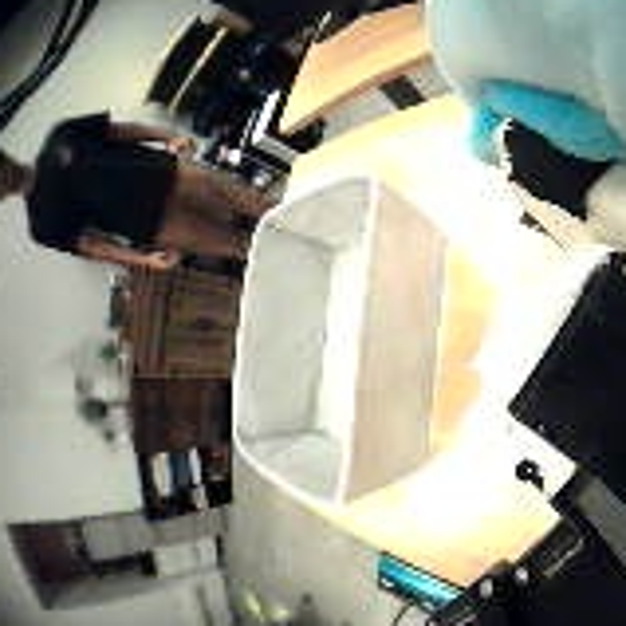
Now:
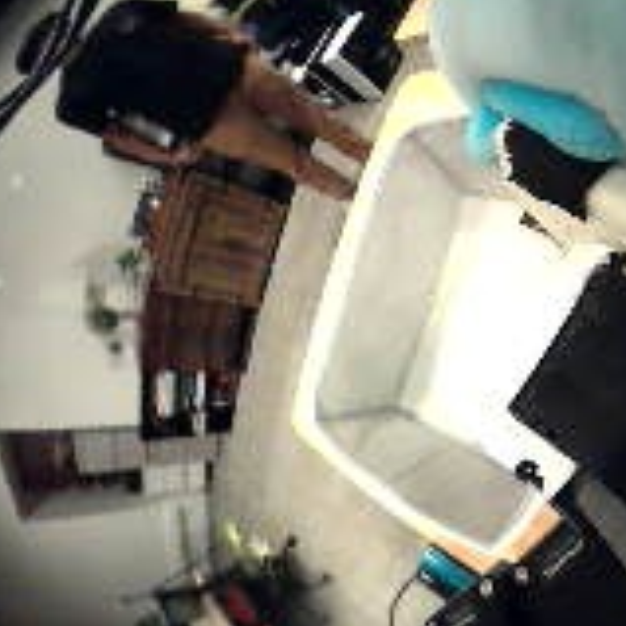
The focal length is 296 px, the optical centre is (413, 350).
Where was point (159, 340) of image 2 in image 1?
[148, 423]
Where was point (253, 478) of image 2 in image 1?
[261, 545]
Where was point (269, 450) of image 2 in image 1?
[271, 516]
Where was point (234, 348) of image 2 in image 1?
[221, 422]
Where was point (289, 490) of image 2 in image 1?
[294, 548]
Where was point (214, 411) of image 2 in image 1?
[211, 485]
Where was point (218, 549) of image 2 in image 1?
[242, 620]
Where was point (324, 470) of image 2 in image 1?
[322, 522]
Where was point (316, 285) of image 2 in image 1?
hidden
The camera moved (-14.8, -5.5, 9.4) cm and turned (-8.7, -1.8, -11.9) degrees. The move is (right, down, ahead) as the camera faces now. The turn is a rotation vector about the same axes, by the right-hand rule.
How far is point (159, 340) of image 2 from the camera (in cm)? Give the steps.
In image 1: (148, 423)
Lens distortion: too large to triangulate
Depth ≈ 161.9 cm
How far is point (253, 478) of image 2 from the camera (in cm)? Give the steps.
In image 1: (261, 545)
Lens distortion: too large to triangulate
Depth ≈ 210.9 cm
